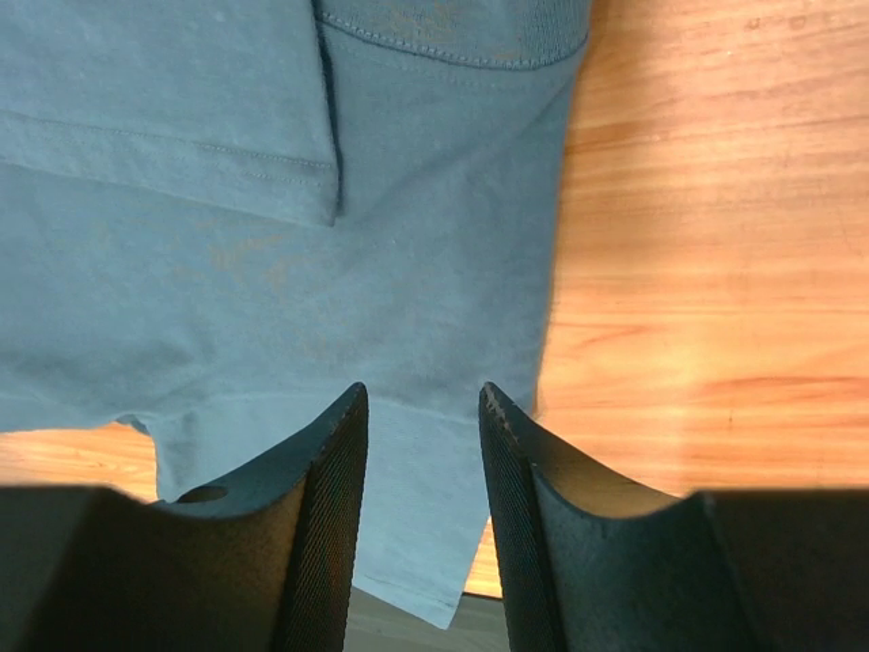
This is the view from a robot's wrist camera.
The gap between the jaw tips and the cloth located at (185, 299) is about 5.5 inches.
